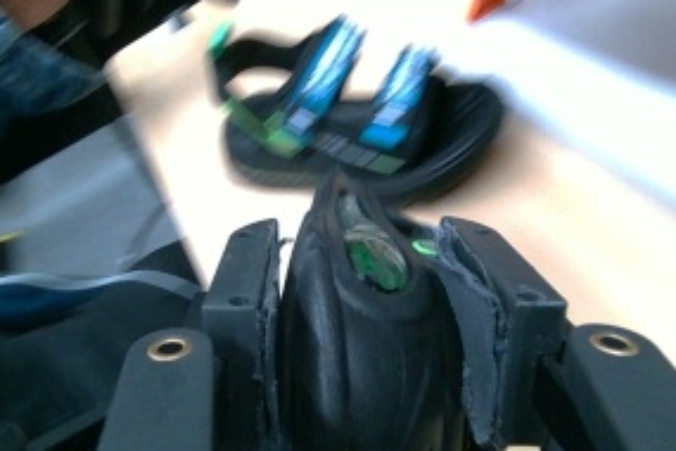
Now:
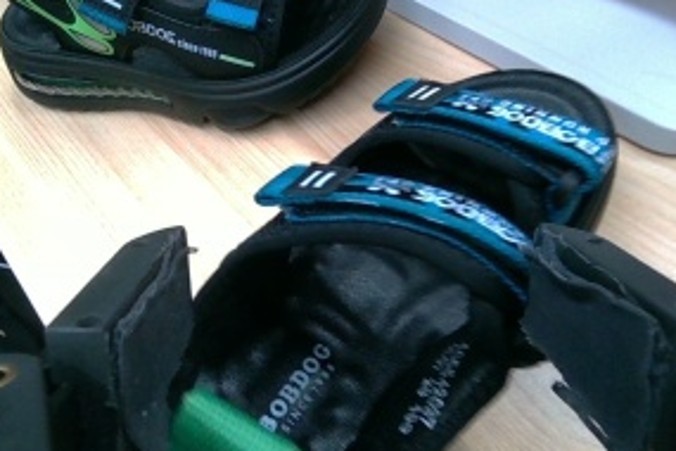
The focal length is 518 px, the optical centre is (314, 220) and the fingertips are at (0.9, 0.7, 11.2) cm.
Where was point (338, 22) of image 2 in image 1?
[461, 140]
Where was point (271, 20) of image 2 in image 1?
[408, 141]
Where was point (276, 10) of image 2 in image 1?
[412, 134]
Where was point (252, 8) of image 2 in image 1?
[394, 134]
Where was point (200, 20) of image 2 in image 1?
[356, 142]
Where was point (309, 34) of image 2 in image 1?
[438, 148]
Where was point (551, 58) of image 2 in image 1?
[659, 168]
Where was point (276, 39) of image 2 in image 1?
[412, 152]
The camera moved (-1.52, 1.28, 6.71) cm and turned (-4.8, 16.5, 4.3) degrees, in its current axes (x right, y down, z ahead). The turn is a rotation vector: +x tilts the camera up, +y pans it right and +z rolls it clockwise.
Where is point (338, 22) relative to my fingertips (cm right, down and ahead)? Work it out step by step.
Match in image 1: (461, 140)
Lens distortion: small
Without the rotation = (461, 140) rotated by (4.8, -16.5, -4.3) degrees = (301, 93)
Disparity in y = 93 − 22 = 71 px
Pixels from centre = 93 − 220 = -127 px
Depth = (focal length × move down − pixels from centre × move ahead) / disparity = (518 × 1.28 − (-127) × 6.71) / 71 = (663.04 − (-852.17)) / 71 = 1515.21 / 71 = 21.3 cm
Right of the camera = (x − centre x) × depth / focal length = (338 − 314) × 21.3 / 518 = 1.0 cm
Down from the camera = (y − centre y) × depth / focal length = (22 − 220) × 21.3 / 518 = -8.1 cm
Offset = (right, down, depth) − fingertips = (1.0, -8.1, 21.3) − (0.9, 0.7, 11.2) = (0.1, -8.8, 10.1) cm
Between the fingers? no
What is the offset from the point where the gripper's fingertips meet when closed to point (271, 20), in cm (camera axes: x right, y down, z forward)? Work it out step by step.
Match in image 1: (408, 141)
Lens distortion: small
Without the rotation = (408, 141) rotated by (4.8, -16.5, -4.3) degrees = (250, 95)
Disparity in y = 95 − 20 = 75 px
Pixels from centre = 95 − 220 = -125 px
Depth = (focal length × move down − pixels from centre × move ahead) / disparity = (518 × 1.28 − (-125) × 6.71) / 75 = (663.04 − (-838.75)) / 75 = 1501.79 / 75 = 20.0 cm
Right of the camera = (x − centre x) × depth / focal length = (271 − 314) × 20.0 / 518 = -1.7 cm
Down from the camera = (y − centre y) × depth / focal length = (20 − 220) × 20.0 / 518 = -7.7 cm
Offset = (right, down, depth) − fingertips = (-1.7, -7.7, 20.0) − (0.9, 0.7, 11.2) = (-2.6, -8.4, 8.8) cm
Between the fingers? no
